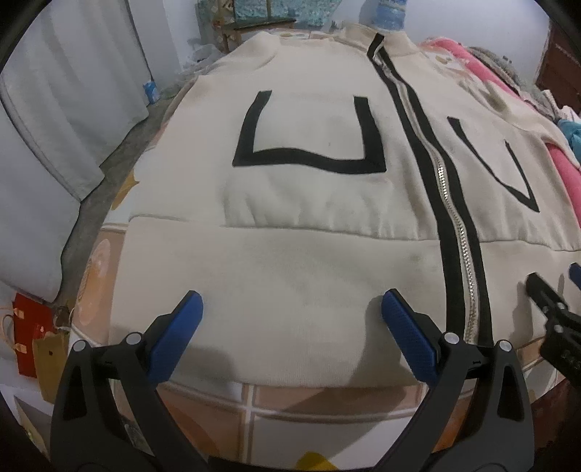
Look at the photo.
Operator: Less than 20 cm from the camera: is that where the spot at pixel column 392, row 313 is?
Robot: yes
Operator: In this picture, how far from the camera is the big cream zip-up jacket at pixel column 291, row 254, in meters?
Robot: 0.122 m
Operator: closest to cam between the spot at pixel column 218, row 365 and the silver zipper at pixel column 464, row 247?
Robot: the spot at pixel column 218, row 365
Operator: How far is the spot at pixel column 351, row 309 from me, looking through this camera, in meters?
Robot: 0.106 m
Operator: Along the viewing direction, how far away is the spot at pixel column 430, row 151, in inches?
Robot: 6.2 in
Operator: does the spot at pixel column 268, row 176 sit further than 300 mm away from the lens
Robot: no
